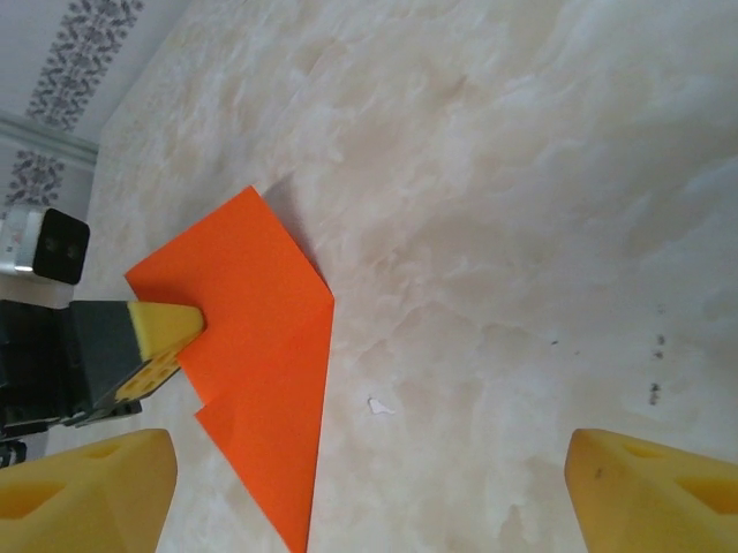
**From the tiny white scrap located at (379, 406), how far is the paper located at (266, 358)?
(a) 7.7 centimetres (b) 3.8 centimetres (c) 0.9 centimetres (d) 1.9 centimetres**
(a) 7.7 centimetres

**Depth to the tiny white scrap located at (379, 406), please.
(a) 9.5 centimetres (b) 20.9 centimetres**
(b) 20.9 centimetres

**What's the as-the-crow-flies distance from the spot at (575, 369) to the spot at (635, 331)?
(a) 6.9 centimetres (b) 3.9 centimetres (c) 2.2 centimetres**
(c) 2.2 centimetres

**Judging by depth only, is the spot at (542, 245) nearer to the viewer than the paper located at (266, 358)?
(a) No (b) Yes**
(b) Yes

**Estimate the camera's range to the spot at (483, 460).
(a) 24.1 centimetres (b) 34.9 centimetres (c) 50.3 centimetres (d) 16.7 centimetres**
(d) 16.7 centimetres

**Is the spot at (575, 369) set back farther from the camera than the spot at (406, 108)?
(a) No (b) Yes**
(a) No

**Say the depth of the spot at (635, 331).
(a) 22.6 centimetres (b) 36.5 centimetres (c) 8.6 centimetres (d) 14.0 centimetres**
(d) 14.0 centimetres

